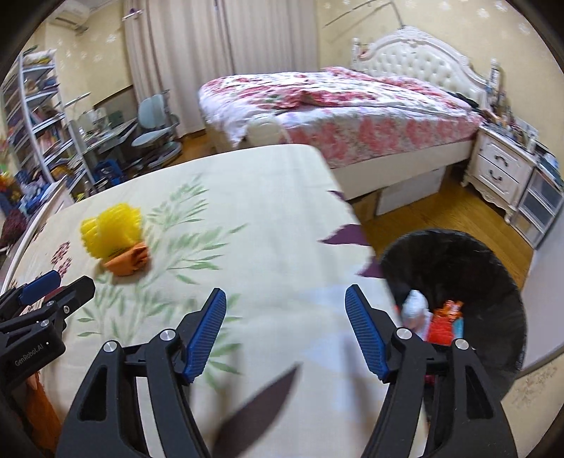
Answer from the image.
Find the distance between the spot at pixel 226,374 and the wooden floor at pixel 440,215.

1414 mm

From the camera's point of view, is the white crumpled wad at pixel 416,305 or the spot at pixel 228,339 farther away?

The white crumpled wad at pixel 416,305

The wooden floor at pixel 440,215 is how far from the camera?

1083 mm

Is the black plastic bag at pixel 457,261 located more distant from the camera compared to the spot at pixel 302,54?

No

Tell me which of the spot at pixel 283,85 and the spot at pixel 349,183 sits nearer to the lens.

The spot at pixel 349,183

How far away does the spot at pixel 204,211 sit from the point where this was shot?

227 mm

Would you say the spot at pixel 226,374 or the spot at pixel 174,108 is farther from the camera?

The spot at pixel 174,108

